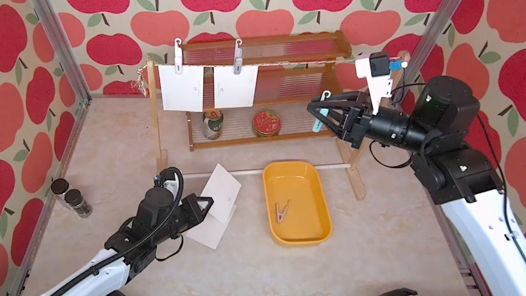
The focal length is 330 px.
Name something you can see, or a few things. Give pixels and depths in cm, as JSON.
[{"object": "pink clothespin", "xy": [279, 216], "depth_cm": 91.5}, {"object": "yellow plastic tray", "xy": [298, 209], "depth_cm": 93.3}, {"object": "red lid tin", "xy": [265, 123], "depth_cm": 110.2}]
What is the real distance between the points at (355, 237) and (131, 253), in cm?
62.5
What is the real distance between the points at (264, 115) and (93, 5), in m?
0.639
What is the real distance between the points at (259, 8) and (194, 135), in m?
0.461
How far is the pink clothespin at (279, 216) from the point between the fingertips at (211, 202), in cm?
21.7
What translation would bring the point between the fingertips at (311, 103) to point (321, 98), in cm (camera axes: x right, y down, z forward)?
1.6, -0.9, -0.9
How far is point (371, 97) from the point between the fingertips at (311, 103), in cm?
10.6
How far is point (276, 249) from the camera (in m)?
0.871
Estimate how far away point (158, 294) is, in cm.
81.0
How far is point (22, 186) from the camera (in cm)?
89.0
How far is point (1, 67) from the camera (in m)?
0.797
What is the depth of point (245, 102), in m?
0.787
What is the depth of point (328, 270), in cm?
83.9
